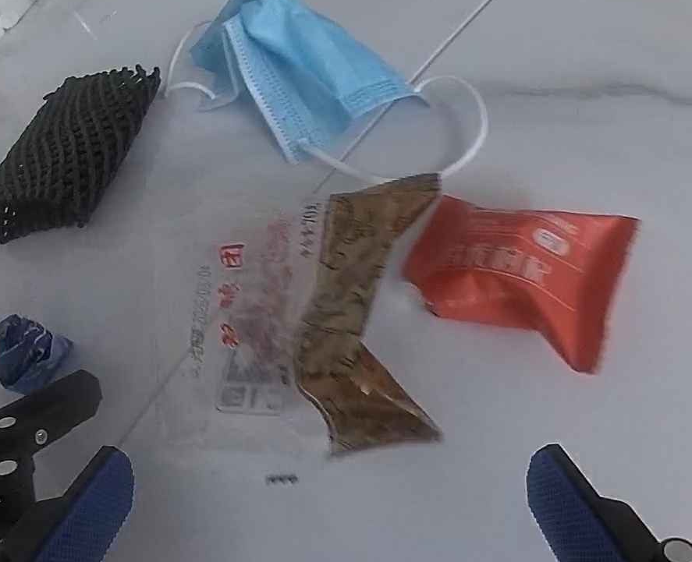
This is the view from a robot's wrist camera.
Operator: Which of pixel (179, 149) and pixel (343, 320) is at the greater distance from the camera?
Robot: Pixel (179, 149) is farther.
Operator: Need depth of pixel (385, 553) from the camera.
Robot: 5.3 inches, roughly.
Operator: distance camera pixel (259, 537)
Robot: Approximately 5.7 inches.
Operator: how far away is pixel (94, 6) from the camera in this shot
Robot: The camera is 16.4 inches from pixel (94, 6).
Operator: How far off is pixel (385, 553) from pixel (129, 341)?
Robot: 5.4 inches
Operator: How far into the scene is pixel (468, 170), counting from the camera?
Robot: 7.5 inches.
Operator: I'd like to know the distance between pixel (259, 537) and pixel (179, 149).
Robot: It comes to 7.7 inches.
Operator: How far into the scene is pixel (129, 341), counting from the camera?
Robot: Close to 7.7 inches.
